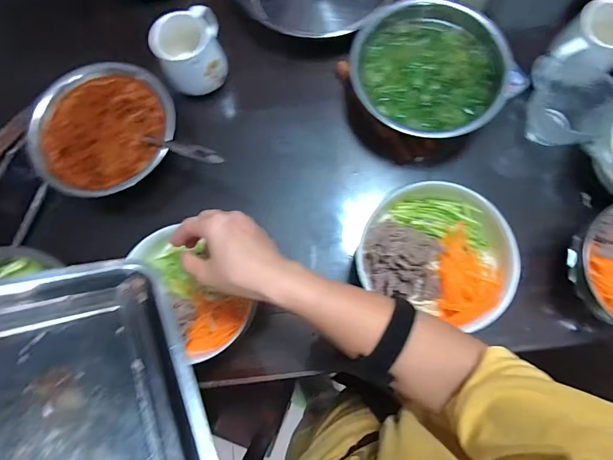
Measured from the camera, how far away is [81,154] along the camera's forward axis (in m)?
0.56

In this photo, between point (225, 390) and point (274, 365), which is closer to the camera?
point (274, 365)

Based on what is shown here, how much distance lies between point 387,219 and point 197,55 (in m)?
0.36

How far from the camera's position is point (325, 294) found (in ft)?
1.08

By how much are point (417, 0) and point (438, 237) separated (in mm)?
365

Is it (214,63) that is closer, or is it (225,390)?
(214,63)

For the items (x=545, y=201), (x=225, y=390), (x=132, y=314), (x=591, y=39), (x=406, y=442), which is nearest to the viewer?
(x=406, y=442)

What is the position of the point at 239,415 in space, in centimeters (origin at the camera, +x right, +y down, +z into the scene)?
(-15.7, 43.7, 87.1)

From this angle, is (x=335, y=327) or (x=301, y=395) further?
(x=301, y=395)

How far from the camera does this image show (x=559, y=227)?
2.126ft

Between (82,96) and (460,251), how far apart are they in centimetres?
58.5

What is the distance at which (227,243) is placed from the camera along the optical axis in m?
0.34

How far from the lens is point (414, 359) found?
31.5 centimetres

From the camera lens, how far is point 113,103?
56.6cm

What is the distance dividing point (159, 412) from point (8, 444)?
11.5 centimetres

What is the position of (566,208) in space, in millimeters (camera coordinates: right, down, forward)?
(456, -38, 627)

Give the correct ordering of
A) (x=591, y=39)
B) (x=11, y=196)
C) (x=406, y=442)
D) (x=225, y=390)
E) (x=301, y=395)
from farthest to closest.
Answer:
(x=301, y=395), (x=225, y=390), (x=11, y=196), (x=591, y=39), (x=406, y=442)

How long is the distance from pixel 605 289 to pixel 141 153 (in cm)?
65.7

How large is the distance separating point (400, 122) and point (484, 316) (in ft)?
0.96

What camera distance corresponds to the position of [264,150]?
62.1cm

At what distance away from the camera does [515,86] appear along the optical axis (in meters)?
0.57

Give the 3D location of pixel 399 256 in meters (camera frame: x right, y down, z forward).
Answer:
(0.114, 0.033, 0.446)

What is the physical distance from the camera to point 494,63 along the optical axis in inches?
21.12
